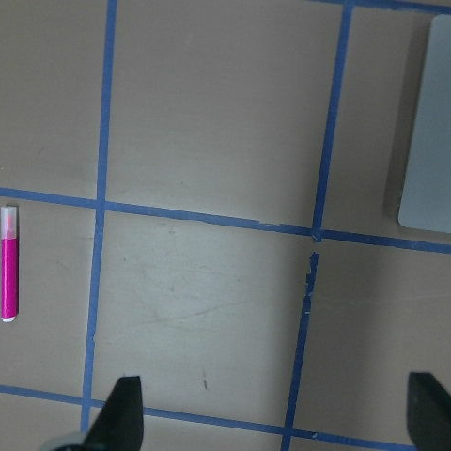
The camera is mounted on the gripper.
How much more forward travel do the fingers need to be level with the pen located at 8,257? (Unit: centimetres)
33.0 centimetres.
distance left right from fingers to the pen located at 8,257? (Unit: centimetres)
Left by 27.4 centimetres.
